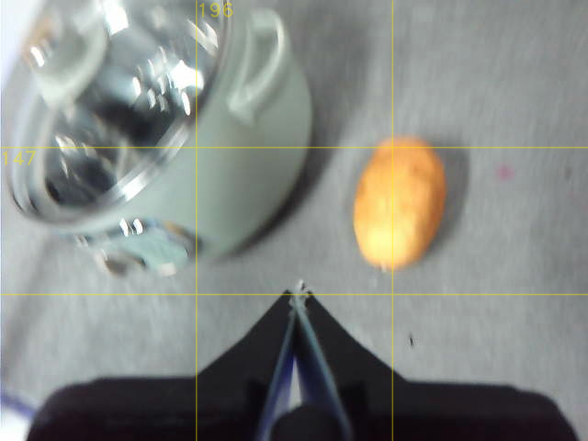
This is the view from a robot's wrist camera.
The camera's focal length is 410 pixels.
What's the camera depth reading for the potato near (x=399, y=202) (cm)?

26.1

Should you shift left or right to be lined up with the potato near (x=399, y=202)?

right

